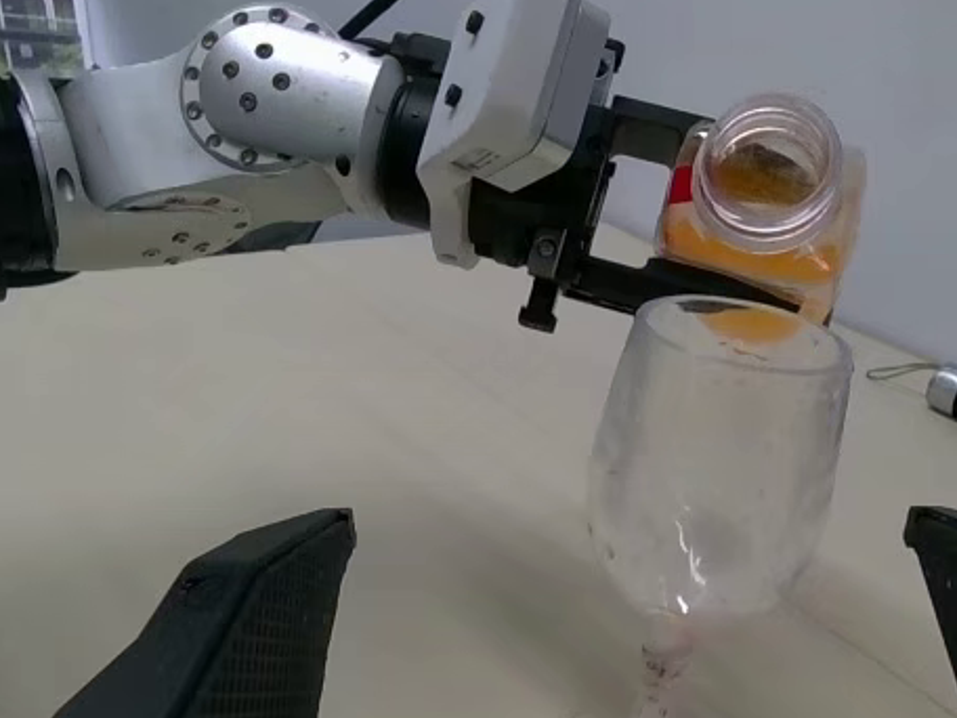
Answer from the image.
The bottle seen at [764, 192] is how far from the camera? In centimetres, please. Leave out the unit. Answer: 23.1
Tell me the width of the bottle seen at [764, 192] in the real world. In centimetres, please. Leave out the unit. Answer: 5.4
